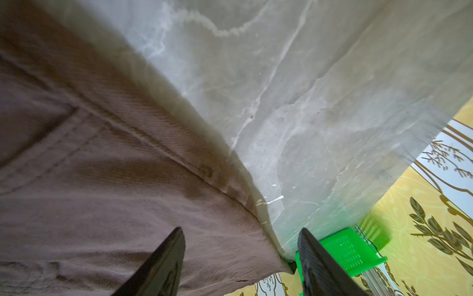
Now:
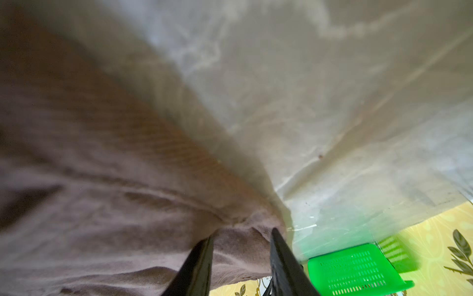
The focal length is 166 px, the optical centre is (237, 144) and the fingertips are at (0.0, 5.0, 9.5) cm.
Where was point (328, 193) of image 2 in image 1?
[274, 155]
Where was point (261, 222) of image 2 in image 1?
[229, 184]
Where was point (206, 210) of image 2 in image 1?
[173, 159]
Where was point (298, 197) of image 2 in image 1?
[252, 159]
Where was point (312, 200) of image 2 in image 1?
[265, 163]
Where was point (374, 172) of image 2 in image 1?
[301, 133]
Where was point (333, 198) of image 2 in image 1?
[282, 161]
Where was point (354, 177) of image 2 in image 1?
[288, 138]
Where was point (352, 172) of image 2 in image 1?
[284, 133]
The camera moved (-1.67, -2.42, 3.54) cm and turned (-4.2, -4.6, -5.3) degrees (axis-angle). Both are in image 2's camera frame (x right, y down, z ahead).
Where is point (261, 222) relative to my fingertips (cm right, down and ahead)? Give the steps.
Match in image 1: (229, 184)
Lens distortion: small
Without the rotation = (229, 184) rotated by (4.2, 4.6, 5.3) degrees = (239, 171)
Shift in y = 171 − 222 = -51 px
Pixels from centre = 171 − 144 = 27 px
Depth = (focal length × move down − pixels from centre × move ahead) / shift = (166 × (-2.42) − 27 × 3.54) / (-51) = (-401.72 − 95.58) / (-51) = -497.3 / (-51) = 9.8 cm
Right of the camera ≈ 1.4 cm
Down from the camera ≈ 4.3 cm
Offset = (right, down, depth) − fingertips = (1.4, 4.3, 9.8) − (0.0, 5.0, 9.5) = (1.4, -0.7, 0.3) cm
Between the fingers? maybe
